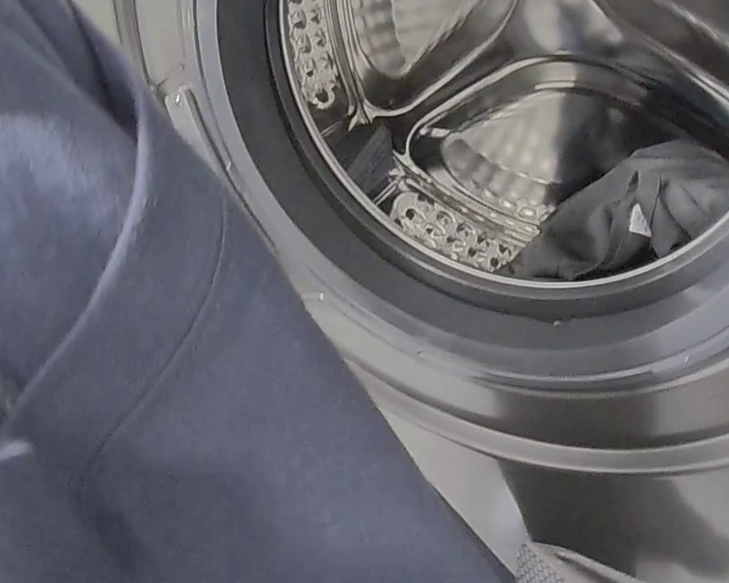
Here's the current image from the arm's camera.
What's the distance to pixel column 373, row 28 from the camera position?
Close to 0.500 m.
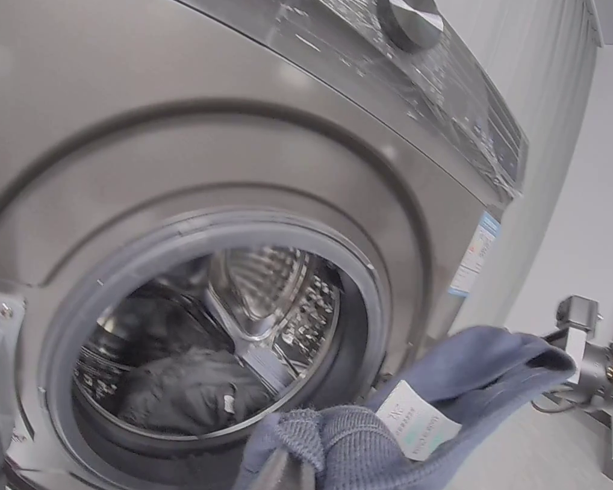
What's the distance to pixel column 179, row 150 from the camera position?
Close to 0.172 m.
